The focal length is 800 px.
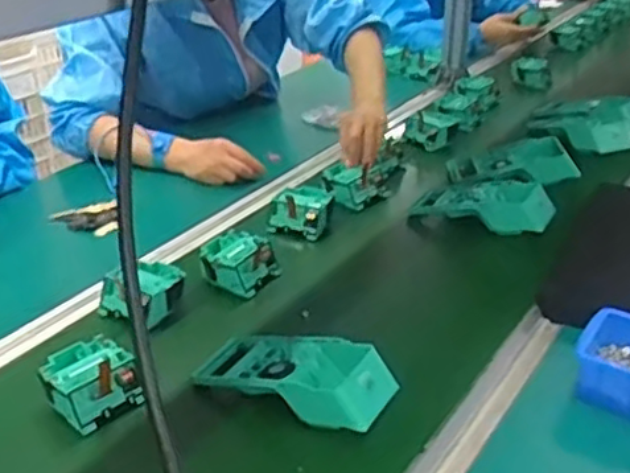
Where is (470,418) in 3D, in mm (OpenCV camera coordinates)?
(144, 167, 741)

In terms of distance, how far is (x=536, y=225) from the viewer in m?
1.04

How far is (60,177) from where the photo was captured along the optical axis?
1.26 meters

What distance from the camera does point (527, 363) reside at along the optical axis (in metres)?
0.81

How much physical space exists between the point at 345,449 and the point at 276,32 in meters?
0.89

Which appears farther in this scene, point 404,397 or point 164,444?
point 404,397

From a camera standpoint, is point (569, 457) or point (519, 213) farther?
point (519, 213)

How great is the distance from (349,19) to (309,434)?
78.0 centimetres

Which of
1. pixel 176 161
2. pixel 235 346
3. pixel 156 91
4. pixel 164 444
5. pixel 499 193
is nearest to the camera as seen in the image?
pixel 164 444

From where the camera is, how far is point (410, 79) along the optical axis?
64.72 inches

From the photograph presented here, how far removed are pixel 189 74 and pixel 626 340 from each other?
833mm

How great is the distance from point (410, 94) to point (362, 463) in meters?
1.09

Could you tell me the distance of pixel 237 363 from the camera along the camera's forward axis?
78.9 cm

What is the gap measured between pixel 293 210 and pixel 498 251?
10.73 inches

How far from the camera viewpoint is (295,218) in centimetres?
104.6

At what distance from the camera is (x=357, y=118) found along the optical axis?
3.737ft

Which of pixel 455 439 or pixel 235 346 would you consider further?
pixel 235 346

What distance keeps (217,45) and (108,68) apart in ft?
0.66

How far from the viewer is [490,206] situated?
3.519ft

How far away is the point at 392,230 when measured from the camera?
107.7 cm

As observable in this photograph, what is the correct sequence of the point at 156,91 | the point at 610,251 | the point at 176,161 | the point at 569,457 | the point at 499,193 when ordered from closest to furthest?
1. the point at 569,457
2. the point at 610,251
3. the point at 499,193
4. the point at 176,161
5. the point at 156,91

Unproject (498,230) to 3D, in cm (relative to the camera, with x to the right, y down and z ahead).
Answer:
(24.2, -0.8, 106.2)

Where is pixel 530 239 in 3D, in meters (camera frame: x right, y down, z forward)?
(0.278, 0.004, 1.039)
